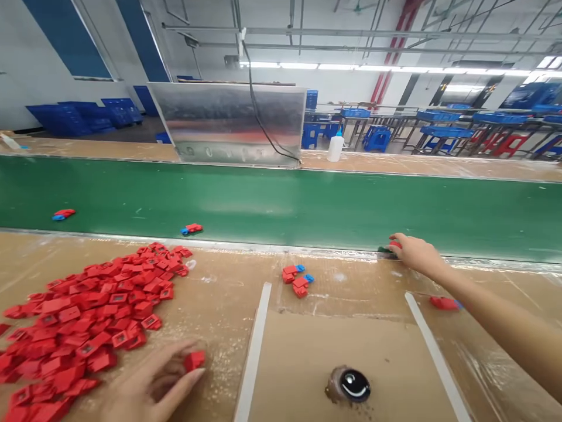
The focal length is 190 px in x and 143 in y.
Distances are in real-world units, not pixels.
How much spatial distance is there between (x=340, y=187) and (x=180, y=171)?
0.76 m

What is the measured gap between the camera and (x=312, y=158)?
3.433 ft

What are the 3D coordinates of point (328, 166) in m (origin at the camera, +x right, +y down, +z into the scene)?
(0.243, -0.303, 0.967)

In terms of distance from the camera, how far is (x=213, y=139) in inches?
33.86

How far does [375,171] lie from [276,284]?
0.86 metres

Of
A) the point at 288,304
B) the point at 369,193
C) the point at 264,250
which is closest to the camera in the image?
the point at 288,304

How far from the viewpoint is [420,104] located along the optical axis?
804.4 centimetres

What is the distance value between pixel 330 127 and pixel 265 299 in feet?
16.42

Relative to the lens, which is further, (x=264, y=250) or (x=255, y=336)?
(x=264, y=250)

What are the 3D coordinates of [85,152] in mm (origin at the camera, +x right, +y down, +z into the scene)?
(-1039, -409, 1014)

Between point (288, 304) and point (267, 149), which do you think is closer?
point (288, 304)

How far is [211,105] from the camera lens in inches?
29.26

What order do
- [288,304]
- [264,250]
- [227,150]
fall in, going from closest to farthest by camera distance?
1. [288,304]
2. [264,250]
3. [227,150]

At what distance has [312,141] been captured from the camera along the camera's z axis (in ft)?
11.74

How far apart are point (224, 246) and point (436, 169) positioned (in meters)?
1.16

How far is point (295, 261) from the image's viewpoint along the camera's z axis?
42.0 cm

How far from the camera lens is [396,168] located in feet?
3.13

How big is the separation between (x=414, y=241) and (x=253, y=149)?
0.79 metres

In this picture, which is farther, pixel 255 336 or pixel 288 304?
pixel 288 304

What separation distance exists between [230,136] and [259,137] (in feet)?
0.42

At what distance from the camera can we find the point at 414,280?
384mm

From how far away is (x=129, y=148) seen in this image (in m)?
1.14

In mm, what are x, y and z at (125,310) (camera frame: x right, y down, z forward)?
(-244, 208, 291)
